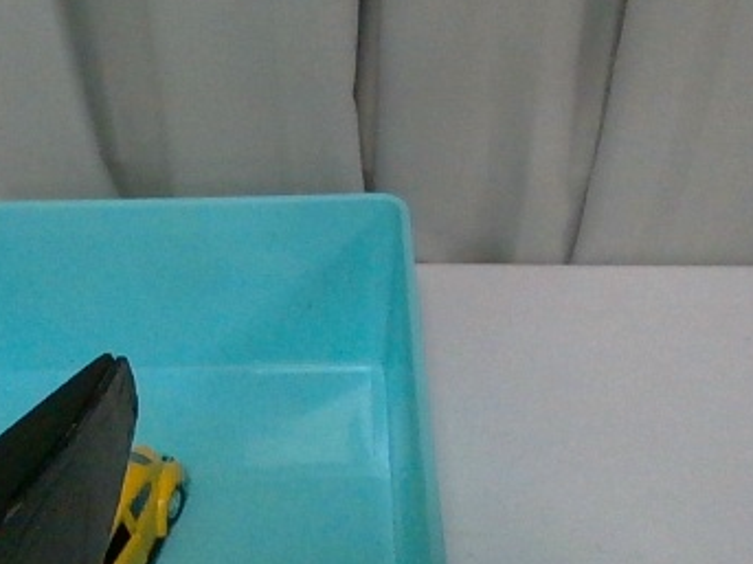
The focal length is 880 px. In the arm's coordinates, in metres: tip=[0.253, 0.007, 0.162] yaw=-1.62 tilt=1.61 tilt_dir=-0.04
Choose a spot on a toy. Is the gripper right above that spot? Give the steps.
Toy: at (156, 483)
Going straight down, the gripper lands: below the image
Gap right in the image ≈ -0.102 m
Gap up in the image ≈ 0.181 m
Image right, in the arm's axes = (cos(yaw), sin(yaw)) = (cos(-1.62), sin(-1.62)) = (-0.049, -0.999)
Image up, in the arm's axes = (-sin(yaw), cos(yaw)) = (0.999, -0.049)
Move = gap right × image right + gap up × image up = -0.102 × (-0.049, -0.999) + 0.181 × (0.999, -0.049) = (0.186, 0.093) m
New position = tip + move = (0.253, 0.007) + (0.186, 0.093) = (0.439, 0.100) m
Distance to move = √(0.186² + 0.093²) = 0.208 m
Lined up (within 0.02 m)? 0.208 ≥ 0.02, so no
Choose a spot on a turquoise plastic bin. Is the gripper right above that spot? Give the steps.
Turquoise plastic bin: at (257, 312)
Going straight down, the gripper lands: below the image
Gap right in the image ≈ -0.072 m
Gap up in the image ≈ 0.275 m
Image right, in the arm's axes = (cos(yaw), sin(yaw)) = (cos(-1.62), sin(-1.62)) = (-0.049, -0.999)
Image up, in the arm's axes = (-sin(yaw), cos(yaw)) = (0.999, -0.049)
Move = gap right × image right + gap up × image up = -0.072 × (-0.049, -0.999) + 0.275 × (0.999, -0.049) = (0.278, 0.058) m
New position = tip + move = (0.253, 0.007) + (0.278, 0.058) = (0.531, 0.065) m
Distance to move = √(0.278² + 0.058²) = 0.284 m
Lined up (within 0.02 m)? 0.284 ≥ 0.02, so no
